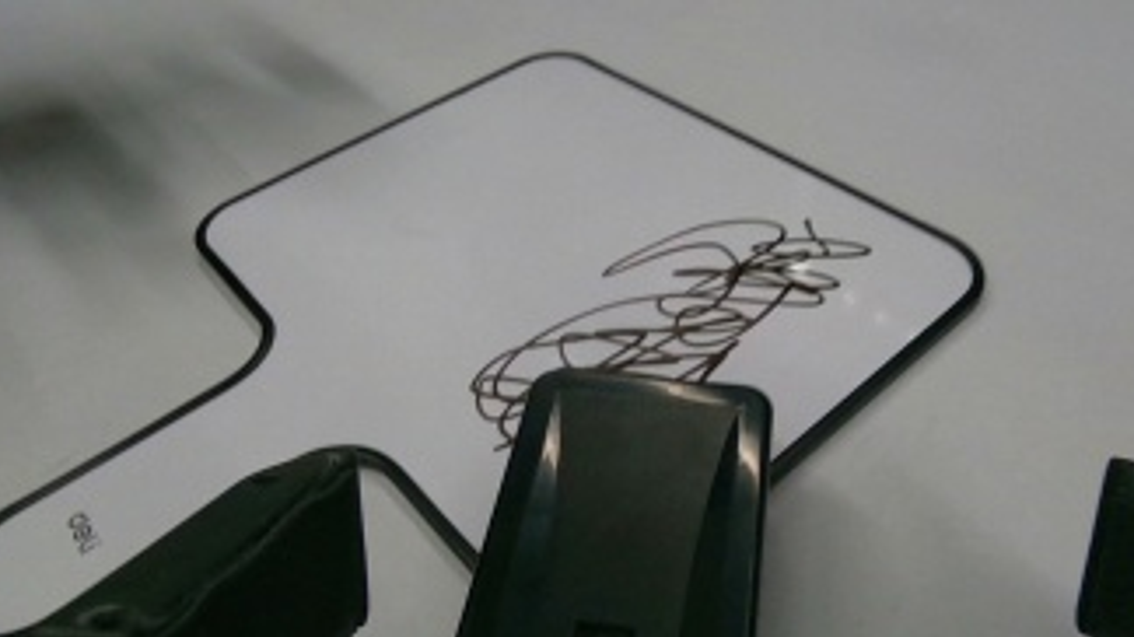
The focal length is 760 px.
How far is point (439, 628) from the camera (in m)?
0.16
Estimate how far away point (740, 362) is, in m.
0.20
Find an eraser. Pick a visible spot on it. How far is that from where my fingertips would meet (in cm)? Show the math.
Where the fingertips would meet: at (702, 464), depth: about 11.2 cm
Eraser: at (621, 593), depth: about 12.8 cm
Forward = object depth - fingertip depth = 12.8 - 11.2 = 1.6 cm
Right of the fingertips: about -1.2 cm
Down from the fingertips: about 2.3 cm
Distance = sqrt(forward^2 + right^2 + down^2) = sqrt(1.6^2 + (-1.2)^2 + 2.3^2) = 3.0 cm
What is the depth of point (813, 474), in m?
0.18
